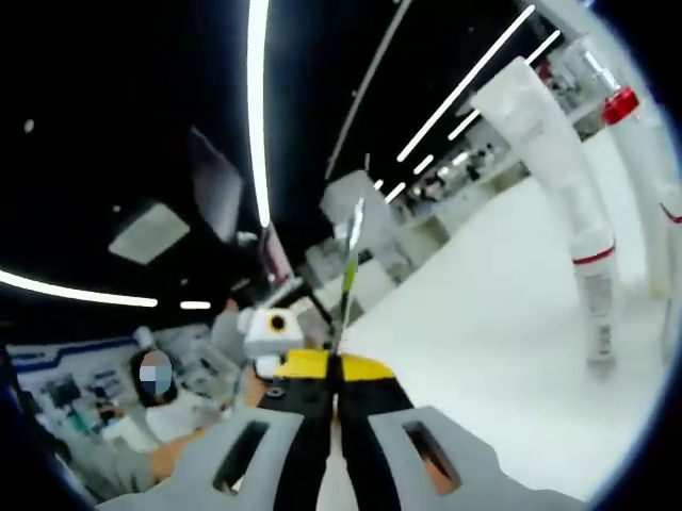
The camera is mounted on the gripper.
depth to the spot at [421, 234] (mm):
3374
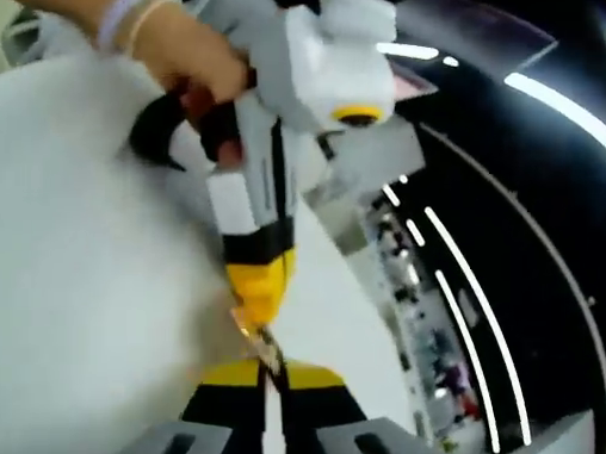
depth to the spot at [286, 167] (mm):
153
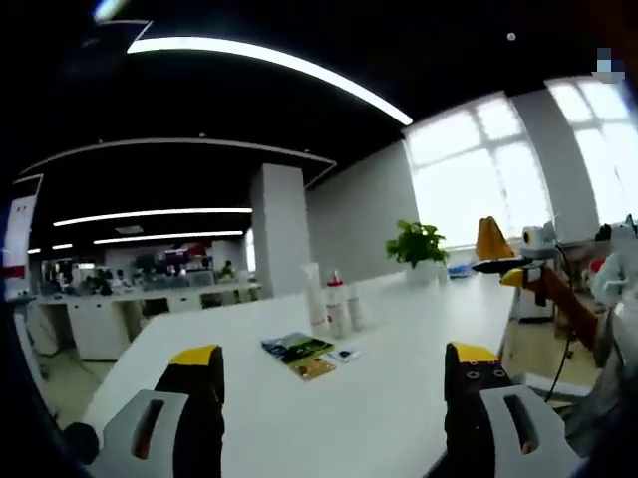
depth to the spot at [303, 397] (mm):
242
